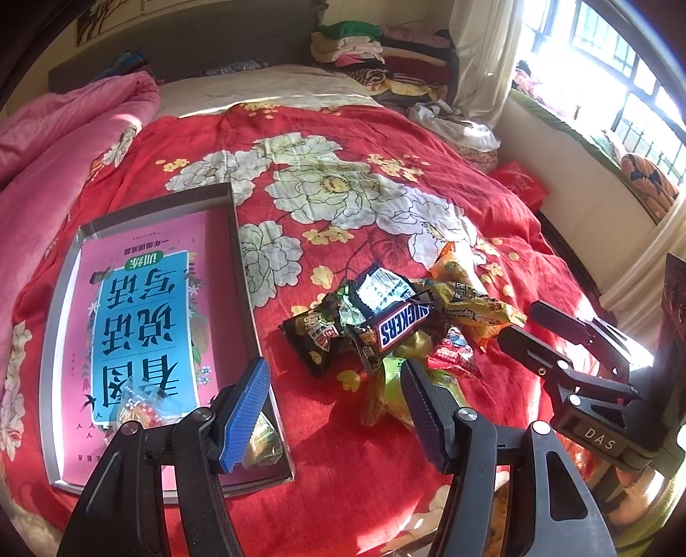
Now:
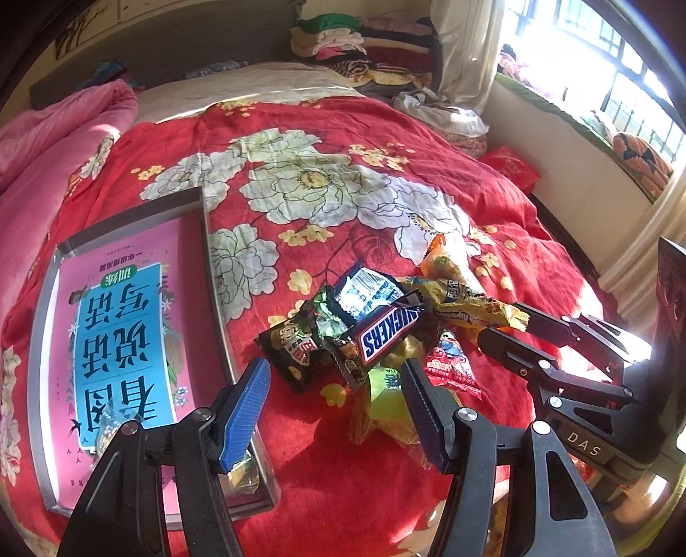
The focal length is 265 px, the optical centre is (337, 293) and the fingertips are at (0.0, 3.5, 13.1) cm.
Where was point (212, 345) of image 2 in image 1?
[238, 329]
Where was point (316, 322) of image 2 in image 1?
[338, 312]
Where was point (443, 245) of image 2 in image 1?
[453, 252]
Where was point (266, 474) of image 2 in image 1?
[285, 449]
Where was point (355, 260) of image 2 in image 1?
[373, 261]
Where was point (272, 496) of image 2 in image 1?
[291, 468]
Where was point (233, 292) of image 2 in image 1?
[258, 283]
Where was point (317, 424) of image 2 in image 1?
[333, 406]
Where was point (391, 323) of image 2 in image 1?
[405, 316]
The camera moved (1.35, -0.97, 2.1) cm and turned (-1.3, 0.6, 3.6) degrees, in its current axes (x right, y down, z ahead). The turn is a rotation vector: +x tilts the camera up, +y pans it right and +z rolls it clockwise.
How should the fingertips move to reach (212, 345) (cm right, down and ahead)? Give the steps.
Match in image 1: (238, 329)
Lens distortion: too large to triangulate
Depth ~ 18.5 cm
Right of the camera ~ -9.6 cm
Down from the camera ~ 3.9 cm
From the fingertips = (right, down, depth) - fingertips = (-9.6, 3.9, 18.5) - (0.0, 3.5, 13.1) = (-9.6, 0.4, 5.4) cm
Between the fingers? no
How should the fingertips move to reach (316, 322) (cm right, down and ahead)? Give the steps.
Match in image 1: (338, 312)
Lens distortion: small
Corrected for the turn = (338, 312) rotated by (1.3, -0.6, -3.6) degrees = (336, 306)
Shift in x = 336 - 316 = 20 px
Pixels from centre = 336 - 337 = -1 px
Depth = (focal length * move right - pixels from centre * move ahead) / shift = (265 * 1.35 - (-1) * 2.1) / 20 = (357.75 - (-2.1)) / 20 = 359.85 / 20 = 18.0 cm
Right of the camera = (x - centre x) * depth / focal length = (316 - 337) * 18.0 / 265 = -1.4 cm
Down from the camera = (y - centre y) * depth / focal length = (322 - 293) * 18.0 / 265 = 2.0 cm
From the fingertips = (right, down, depth) - fingertips = (-1.4, 2.0, 18.0) - (0.0, 3.5, 13.1) = (-1.4, -1.5, 4.9) cm
Between the fingers? no
